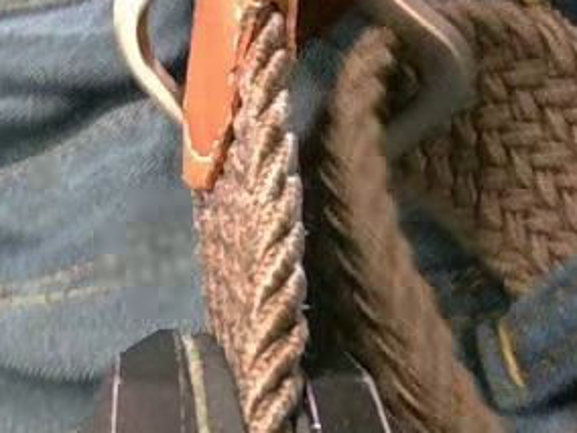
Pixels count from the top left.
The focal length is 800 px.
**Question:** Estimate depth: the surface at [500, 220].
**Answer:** 0.109 m.

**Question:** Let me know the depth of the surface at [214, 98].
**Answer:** 0.094 m.

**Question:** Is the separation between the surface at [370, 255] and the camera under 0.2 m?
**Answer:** Yes.

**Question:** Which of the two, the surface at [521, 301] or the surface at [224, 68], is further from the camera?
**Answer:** The surface at [521, 301].

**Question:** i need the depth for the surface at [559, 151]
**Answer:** 0.106 m.

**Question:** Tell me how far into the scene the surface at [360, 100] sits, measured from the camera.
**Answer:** 0.098 m.

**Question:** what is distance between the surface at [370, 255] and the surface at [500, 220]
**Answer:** 0.025 m.

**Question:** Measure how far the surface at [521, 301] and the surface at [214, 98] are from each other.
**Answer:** 0.053 m.

